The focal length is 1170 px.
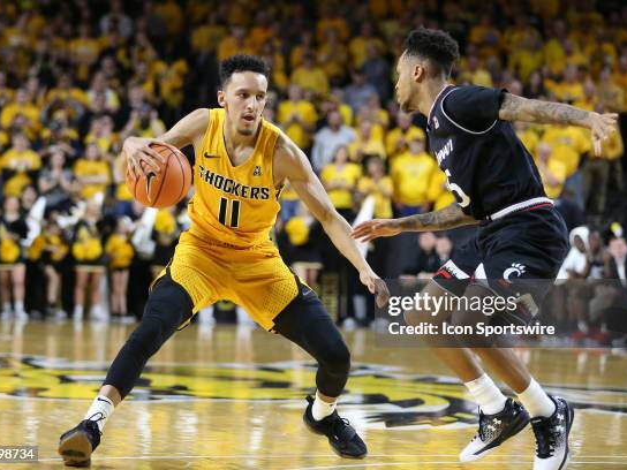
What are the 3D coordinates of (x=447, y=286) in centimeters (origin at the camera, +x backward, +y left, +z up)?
(-602, -69, -26)

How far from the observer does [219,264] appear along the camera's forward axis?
648cm

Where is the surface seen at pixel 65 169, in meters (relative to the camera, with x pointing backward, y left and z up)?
(-17.66, 3.75, 0.98)

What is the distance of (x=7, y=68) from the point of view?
20.3m

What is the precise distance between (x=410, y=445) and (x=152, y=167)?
7.09 ft

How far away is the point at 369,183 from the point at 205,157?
364 inches

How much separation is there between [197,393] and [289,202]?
307 inches

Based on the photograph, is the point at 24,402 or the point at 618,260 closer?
the point at 24,402

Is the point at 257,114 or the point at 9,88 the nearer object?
the point at 257,114

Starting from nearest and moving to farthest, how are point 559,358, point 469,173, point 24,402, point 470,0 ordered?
point 469,173 → point 24,402 → point 559,358 → point 470,0

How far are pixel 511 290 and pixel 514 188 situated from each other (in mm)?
539

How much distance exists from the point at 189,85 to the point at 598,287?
875cm

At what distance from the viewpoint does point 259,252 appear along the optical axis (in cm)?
657

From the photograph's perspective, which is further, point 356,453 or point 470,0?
point 470,0

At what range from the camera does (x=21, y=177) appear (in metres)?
17.6

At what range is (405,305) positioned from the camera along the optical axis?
6.84m

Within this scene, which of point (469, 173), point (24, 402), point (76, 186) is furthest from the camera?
point (76, 186)

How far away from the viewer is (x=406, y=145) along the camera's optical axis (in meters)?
16.2

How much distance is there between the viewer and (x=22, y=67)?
2049 centimetres

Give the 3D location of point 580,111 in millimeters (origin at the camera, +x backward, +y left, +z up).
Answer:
(-5151, -1174, 545)

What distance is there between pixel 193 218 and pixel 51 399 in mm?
2341

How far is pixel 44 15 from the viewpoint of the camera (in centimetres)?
2191

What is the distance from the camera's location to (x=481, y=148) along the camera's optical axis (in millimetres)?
5853
